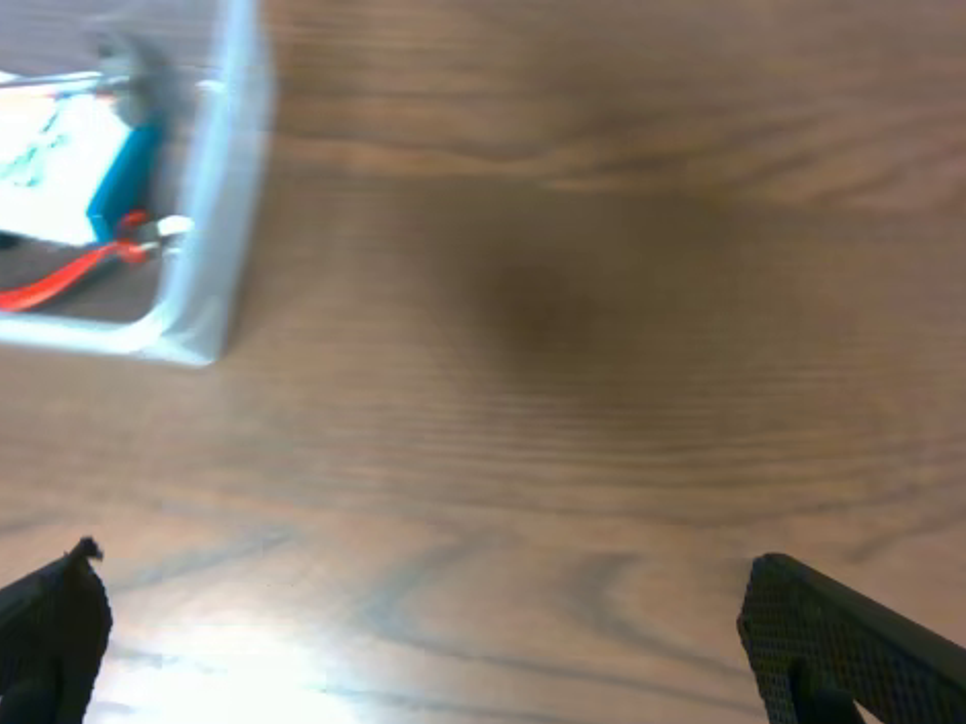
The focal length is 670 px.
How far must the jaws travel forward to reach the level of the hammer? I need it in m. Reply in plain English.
Around 0.302 m to go.
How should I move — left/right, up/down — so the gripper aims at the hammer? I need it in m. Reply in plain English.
Translate 0.156 m left and 0.064 m up.
